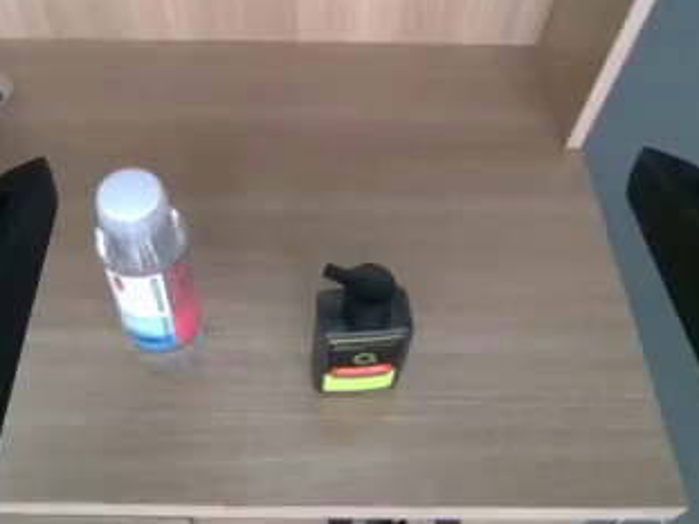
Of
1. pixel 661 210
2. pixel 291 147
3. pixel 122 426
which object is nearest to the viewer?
pixel 661 210

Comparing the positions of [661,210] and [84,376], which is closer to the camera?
[661,210]

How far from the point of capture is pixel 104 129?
0.663m

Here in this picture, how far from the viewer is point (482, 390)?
0.582 meters

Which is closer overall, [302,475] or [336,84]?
[302,475]

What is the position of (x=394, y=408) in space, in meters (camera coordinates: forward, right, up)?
(0.567, 0.032, -0.110)

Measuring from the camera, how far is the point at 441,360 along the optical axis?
1.936ft

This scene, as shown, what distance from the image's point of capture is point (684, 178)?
0.112m

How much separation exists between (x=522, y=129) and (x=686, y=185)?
2.072ft

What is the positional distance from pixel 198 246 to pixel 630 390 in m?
0.362

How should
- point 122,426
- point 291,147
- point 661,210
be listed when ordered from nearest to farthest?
point 661,210
point 122,426
point 291,147

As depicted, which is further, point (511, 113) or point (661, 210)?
point (511, 113)

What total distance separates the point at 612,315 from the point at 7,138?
556 mm

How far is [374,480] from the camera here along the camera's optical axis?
21.26 inches

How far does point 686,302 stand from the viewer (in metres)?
0.111

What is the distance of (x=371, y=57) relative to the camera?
747 millimetres

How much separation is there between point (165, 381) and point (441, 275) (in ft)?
0.798

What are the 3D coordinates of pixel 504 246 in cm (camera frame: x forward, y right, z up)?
(65.0, 13.2, 1.4)

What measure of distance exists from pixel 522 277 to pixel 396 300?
0.181 m

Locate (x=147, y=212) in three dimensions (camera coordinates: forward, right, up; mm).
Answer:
(402, -114, 28)

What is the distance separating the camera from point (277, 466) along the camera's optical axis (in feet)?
1.757

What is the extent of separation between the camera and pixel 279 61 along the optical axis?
727 mm
